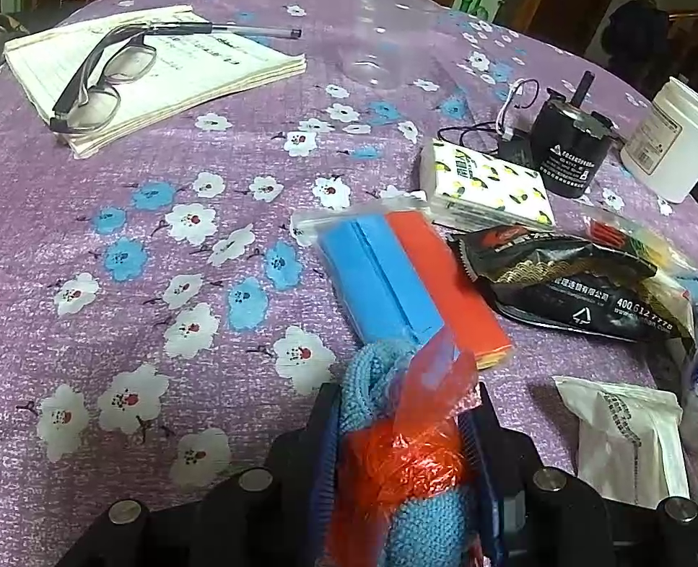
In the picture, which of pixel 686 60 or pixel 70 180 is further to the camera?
pixel 686 60

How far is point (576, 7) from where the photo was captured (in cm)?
376.1

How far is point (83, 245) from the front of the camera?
0.17m

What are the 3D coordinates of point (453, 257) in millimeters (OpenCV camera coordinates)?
(45, -11, 190)

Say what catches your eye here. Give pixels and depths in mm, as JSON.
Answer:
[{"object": "red plastic bag", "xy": [416, 478], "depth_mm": 84}, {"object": "black canister", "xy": [567, 146], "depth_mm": 267}, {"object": "white jar", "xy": [675, 139], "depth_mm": 312}, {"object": "lemon-print tissue pack", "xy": [488, 182], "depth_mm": 225}, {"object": "black snack bag", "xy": [574, 283], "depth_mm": 180}, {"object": "purple flowered tablecloth", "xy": [62, 255], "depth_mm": 161}]

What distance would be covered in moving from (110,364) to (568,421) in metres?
0.18

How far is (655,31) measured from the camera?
2.21m

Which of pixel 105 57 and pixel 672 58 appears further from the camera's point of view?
pixel 672 58

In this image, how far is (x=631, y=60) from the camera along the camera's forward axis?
99.76 inches

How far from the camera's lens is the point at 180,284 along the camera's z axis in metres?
0.17

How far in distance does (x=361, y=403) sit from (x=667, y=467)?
4.34 inches

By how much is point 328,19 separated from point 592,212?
335mm

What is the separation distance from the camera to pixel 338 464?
0.10 meters

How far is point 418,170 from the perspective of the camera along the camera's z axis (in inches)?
9.83

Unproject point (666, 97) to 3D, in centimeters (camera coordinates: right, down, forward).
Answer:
(29.1, -17.7, 31.3)

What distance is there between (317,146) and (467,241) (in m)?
0.11

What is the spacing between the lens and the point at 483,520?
0.08m

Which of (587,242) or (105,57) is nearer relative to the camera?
(587,242)
